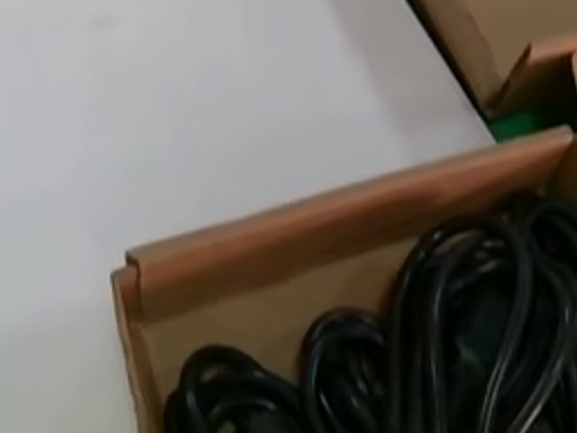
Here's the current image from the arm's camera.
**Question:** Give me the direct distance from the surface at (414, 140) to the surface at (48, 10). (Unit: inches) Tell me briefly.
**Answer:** The real-world distance between the surface at (414, 140) and the surface at (48, 10) is approximately 6.9 inches.

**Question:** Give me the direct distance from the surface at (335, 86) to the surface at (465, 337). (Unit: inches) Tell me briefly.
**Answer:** The real-world distance between the surface at (335, 86) and the surface at (465, 337) is approximately 5.7 inches.

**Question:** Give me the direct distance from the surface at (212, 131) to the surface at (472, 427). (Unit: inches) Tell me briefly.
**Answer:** The real-world distance between the surface at (212, 131) and the surface at (472, 427) is approximately 6.8 inches.

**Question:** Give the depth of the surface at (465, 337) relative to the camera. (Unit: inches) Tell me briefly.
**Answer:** The distance between the lens and the surface at (465, 337) is 11.9 inches.

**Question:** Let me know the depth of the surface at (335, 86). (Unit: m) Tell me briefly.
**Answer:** The depth of the surface at (335, 86) is 0.400 meters.

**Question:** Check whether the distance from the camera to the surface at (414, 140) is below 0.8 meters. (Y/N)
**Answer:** Y.

